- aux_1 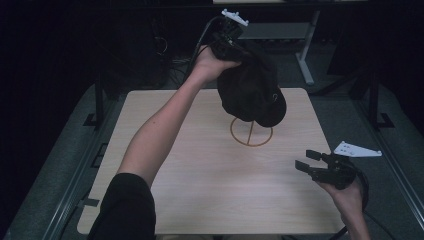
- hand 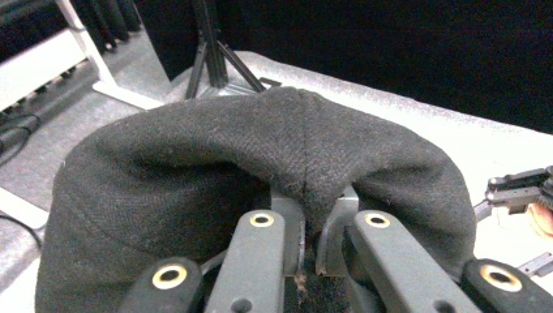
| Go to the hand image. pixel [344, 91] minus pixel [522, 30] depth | 51cm |
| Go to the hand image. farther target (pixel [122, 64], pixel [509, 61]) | Pixel [122, 64] |
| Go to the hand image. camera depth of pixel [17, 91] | 128cm |
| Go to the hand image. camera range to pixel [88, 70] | 181cm |
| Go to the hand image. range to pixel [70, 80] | 175cm |
